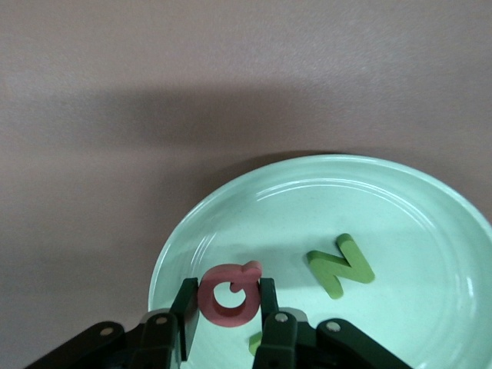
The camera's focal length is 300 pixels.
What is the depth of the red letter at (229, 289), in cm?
15.2
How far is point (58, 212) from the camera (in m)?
0.182
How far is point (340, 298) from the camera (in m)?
0.185
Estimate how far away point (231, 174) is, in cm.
16.8
